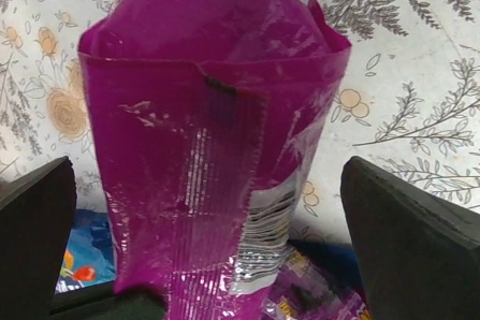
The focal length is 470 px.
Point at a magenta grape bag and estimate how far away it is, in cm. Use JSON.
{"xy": [214, 57], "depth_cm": 9.8}
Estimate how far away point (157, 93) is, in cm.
9.7
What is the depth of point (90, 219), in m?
0.35
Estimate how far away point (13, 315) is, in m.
0.10
